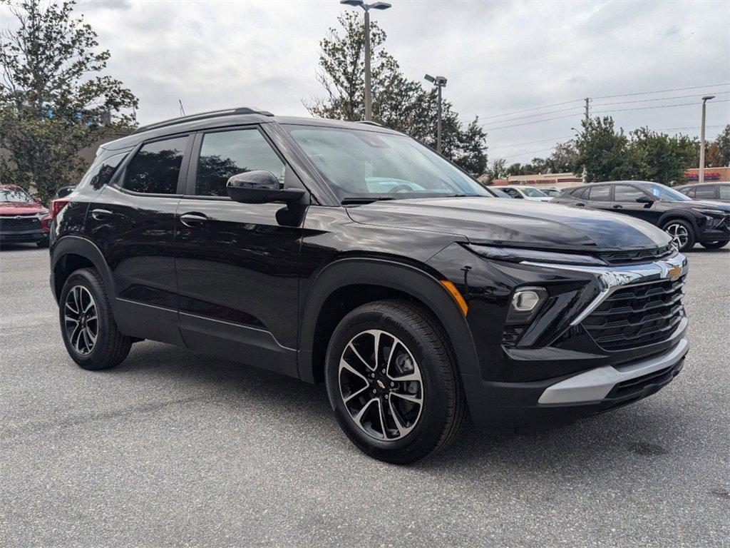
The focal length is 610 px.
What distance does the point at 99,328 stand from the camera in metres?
4.58

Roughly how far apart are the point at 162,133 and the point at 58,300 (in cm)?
177

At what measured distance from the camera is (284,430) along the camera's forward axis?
3504 millimetres

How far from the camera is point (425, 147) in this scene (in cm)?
467

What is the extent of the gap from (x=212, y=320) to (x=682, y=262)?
265 centimetres

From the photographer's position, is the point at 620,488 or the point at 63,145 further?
the point at 63,145

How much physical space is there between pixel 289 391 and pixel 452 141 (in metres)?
59.8

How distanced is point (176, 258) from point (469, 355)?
2.14 meters

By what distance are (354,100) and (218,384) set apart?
926 inches

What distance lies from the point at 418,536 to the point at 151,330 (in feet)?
8.41

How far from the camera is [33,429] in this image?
3.58 meters

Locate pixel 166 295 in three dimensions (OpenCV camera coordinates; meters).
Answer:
(-1.31, 0.14, 4.04)

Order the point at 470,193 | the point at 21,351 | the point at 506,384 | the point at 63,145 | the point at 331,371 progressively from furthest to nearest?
1. the point at 63,145
2. the point at 21,351
3. the point at 470,193
4. the point at 331,371
5. the point at 506,384

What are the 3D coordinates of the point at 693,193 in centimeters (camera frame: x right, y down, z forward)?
(927, -228, 1722)

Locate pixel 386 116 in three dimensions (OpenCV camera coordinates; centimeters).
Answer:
(120, -868, 3375)

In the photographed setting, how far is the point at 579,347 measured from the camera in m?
2.56

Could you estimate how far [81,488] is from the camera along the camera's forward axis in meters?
2.85

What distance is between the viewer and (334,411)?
3.23 m

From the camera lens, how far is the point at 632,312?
2674mm

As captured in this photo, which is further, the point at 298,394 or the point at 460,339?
the point at 298,394

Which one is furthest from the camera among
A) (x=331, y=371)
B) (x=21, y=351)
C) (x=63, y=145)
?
(x=63, y=145)

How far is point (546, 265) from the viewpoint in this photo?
8.40ft

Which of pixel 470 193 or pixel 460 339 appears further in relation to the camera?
pixel 470 193
